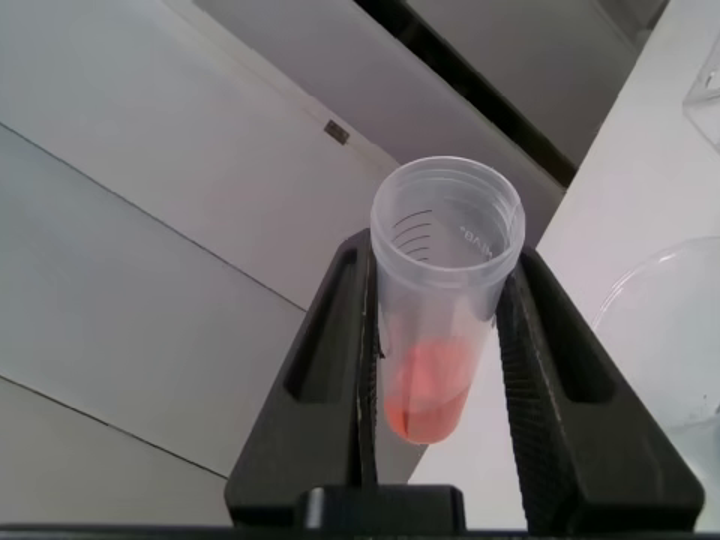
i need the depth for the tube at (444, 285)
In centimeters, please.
9.9 centimeters
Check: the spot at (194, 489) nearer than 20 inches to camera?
no
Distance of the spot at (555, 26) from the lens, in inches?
57.2 inches
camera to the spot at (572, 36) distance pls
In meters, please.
1.468 meters
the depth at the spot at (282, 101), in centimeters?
82.4 centimeters
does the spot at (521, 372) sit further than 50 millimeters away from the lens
yes
